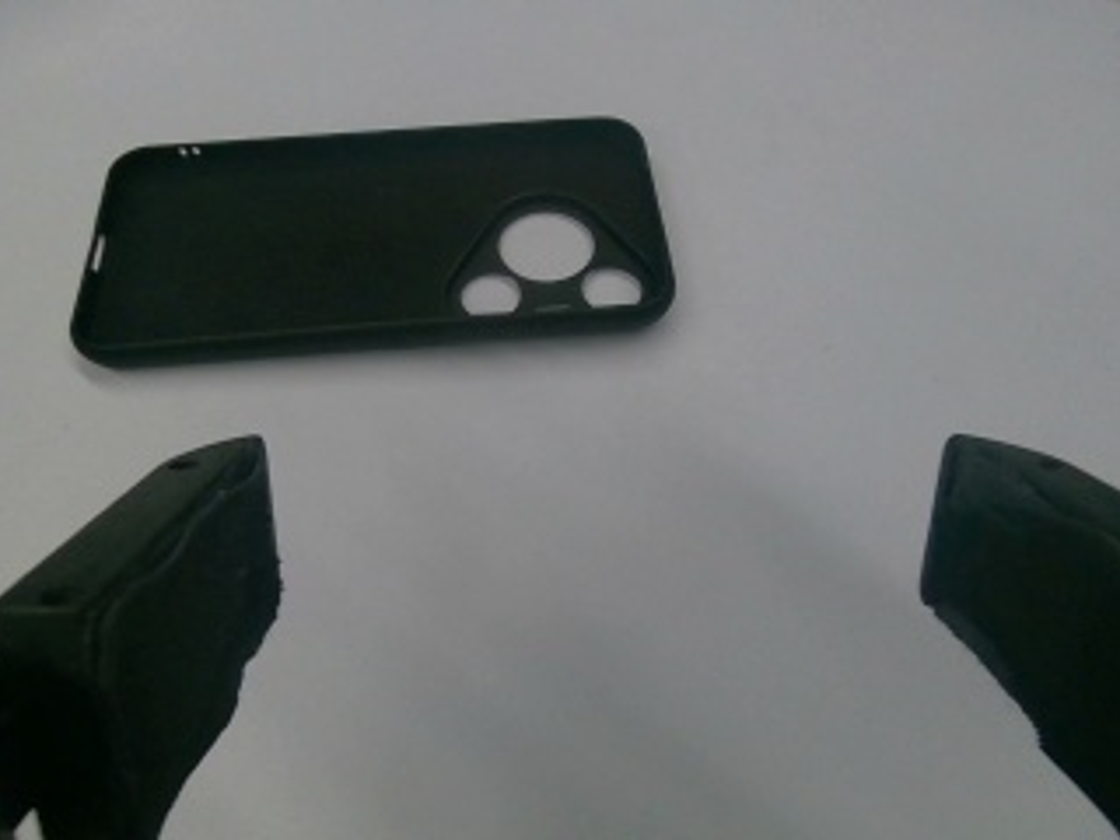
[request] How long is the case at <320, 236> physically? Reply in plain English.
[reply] Around 0.170 metres long.
